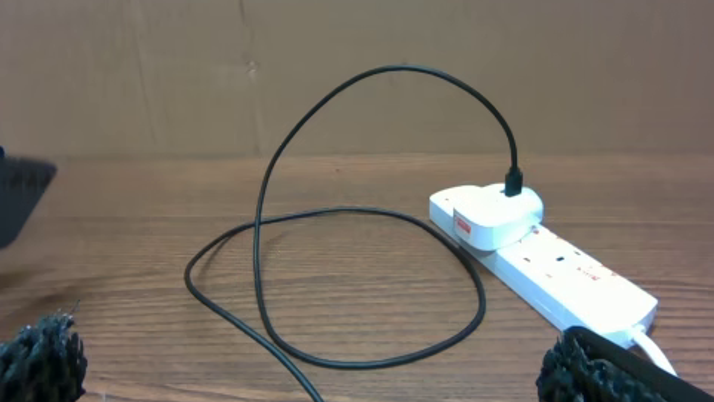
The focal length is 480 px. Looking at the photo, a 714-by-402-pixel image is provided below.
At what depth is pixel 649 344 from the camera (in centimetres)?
32.0

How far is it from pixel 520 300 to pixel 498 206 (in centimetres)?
7.4

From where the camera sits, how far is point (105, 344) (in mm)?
348

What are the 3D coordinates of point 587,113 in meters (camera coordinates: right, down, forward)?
(0.278, -0.107, 0.595)

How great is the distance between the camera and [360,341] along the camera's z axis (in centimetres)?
34.8

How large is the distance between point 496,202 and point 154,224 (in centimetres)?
34.3

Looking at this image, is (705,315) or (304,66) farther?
(304,66)

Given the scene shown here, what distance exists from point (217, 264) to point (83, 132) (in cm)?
37.4

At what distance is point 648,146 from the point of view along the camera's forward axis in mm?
610

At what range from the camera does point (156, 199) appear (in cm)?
54.4

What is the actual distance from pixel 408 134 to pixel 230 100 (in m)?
0.236

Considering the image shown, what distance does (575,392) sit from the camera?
0.307 feet

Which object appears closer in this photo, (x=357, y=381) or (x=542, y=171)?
(x=357, y=381)

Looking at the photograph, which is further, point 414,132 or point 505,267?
point 414,132

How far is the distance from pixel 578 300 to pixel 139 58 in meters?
0.561

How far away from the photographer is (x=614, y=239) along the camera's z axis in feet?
1.473

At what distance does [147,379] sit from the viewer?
321 millimetres

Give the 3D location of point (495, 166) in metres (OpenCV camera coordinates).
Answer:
(0.165, -0.042, 0.586)

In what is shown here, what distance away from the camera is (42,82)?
618 millimetres

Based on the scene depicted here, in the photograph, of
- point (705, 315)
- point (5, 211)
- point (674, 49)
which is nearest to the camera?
point (5, 211)

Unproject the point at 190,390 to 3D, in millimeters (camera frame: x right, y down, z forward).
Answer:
(-109, 124, 314)

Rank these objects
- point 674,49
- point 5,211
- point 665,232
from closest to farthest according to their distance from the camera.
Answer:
point 5,211 < point 665,232 < point 674,49

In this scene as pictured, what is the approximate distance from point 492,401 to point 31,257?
0.429 metres
